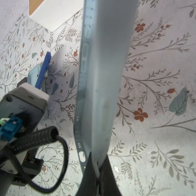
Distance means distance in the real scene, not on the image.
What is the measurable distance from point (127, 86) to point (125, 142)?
0.080 metres

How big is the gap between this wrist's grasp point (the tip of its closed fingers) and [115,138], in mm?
87

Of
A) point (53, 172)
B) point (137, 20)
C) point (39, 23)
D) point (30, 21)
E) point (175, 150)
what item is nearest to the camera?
point (175, 150)

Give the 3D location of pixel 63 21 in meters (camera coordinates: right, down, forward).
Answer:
(-0.087, -0.183, 0.277)

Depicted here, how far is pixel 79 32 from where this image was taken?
9.72 inches

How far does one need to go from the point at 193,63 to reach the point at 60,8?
282mm

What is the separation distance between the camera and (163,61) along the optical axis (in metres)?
0.150

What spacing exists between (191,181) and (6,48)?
0.713 meters

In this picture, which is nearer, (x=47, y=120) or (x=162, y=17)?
(x=162, y=17)

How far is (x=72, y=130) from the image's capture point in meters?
0.230

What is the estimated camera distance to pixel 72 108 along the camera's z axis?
9.24 inches

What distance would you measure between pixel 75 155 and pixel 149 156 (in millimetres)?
139

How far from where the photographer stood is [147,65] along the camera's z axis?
6.32 inches

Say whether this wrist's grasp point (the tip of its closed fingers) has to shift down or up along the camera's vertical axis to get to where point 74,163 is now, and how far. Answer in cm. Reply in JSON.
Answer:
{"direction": "down", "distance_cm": 7.2}

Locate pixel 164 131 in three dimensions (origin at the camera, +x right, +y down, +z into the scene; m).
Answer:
(0.087, 0.040, 0.143)

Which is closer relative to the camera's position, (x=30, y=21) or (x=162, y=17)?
(x=162, y=17)

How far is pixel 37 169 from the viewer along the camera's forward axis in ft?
0.519

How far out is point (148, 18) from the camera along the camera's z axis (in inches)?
6.54

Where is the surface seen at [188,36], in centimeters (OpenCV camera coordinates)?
(11.6, -7.3, 13.7)

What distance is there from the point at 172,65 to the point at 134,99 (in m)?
0.064

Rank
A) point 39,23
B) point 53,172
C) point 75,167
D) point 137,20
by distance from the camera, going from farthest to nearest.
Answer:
1. point 39,23
2. point 53,172
3. point 75,167
4. point 137,20

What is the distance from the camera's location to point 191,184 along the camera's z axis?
126mm

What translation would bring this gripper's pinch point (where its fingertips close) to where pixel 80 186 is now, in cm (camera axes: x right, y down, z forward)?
(-1.1, -0.2, -3.3)

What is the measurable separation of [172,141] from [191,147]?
0.72 inches

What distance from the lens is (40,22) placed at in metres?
0.272

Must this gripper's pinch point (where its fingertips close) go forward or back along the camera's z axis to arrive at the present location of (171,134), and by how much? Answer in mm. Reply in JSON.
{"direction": "forward", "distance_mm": 43}

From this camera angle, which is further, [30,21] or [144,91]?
[30,21]
